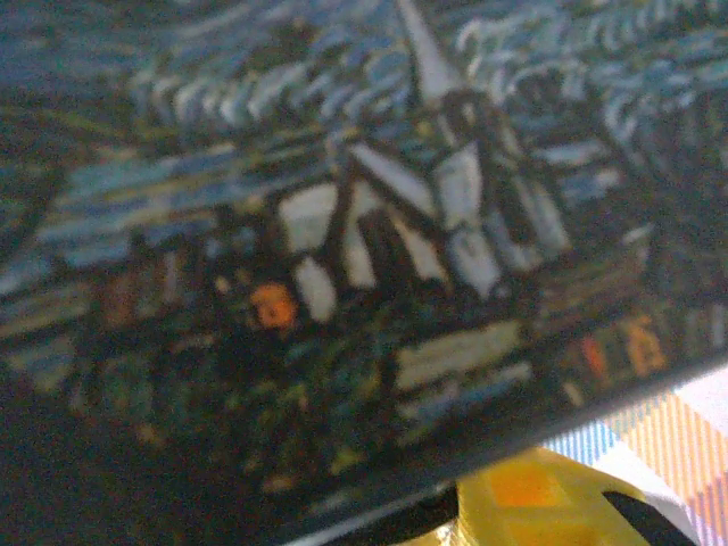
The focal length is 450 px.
Judging by eye, the spot at (660, 494) is 21.0 inches from the camera.
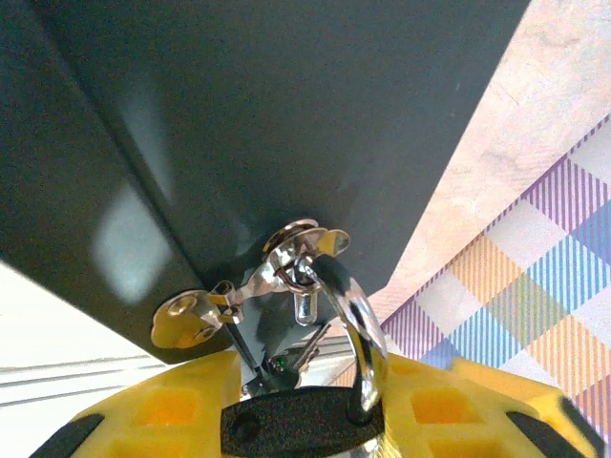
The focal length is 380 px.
Judging by eye, the spot at (512, 380) is 4.7 inches from the camera.
